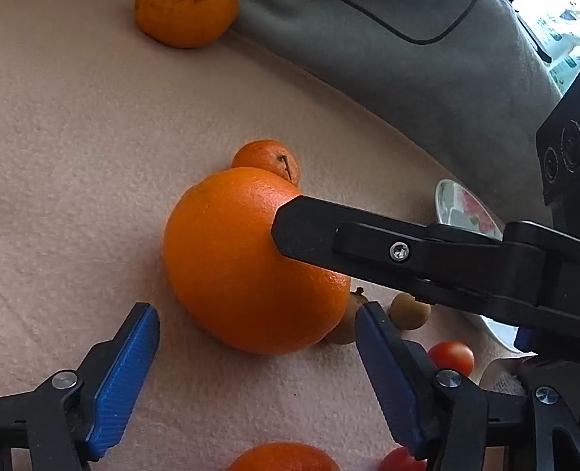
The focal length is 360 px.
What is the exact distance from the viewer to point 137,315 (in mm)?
102

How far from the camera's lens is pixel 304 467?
9.6cm

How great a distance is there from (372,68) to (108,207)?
0.795 ft

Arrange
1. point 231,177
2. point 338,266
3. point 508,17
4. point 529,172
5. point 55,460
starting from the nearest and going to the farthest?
1. point 55,460
2. point 338,266
3. point 231,177
4. point 508,17
5. point 529,172

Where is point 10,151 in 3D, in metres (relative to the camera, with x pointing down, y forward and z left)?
(-0.034, 0.114, 0.116)

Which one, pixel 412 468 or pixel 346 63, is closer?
pixel 412 468

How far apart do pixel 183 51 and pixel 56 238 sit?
173 mm

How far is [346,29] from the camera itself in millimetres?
256

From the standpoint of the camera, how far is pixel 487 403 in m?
0.067

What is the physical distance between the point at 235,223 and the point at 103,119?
3.94 inches

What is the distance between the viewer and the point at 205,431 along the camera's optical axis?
11.3cm

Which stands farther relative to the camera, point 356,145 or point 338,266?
point 356,145

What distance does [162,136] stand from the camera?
6.82 inches

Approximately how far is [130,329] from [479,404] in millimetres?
94

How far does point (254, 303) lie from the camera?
113 mm

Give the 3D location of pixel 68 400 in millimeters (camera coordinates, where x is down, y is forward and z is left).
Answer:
(39, 64, 49)

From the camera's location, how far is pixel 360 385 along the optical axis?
0.171 meters

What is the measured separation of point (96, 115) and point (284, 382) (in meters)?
0.154

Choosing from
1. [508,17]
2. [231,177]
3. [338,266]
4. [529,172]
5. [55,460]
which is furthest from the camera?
[529,172]

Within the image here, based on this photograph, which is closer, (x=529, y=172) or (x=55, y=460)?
(x=55, y=460)

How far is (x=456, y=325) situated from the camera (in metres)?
0.262

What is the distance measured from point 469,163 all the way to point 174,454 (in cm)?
40.5

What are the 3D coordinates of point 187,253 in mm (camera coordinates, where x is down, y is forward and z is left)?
(6, 115, 34)
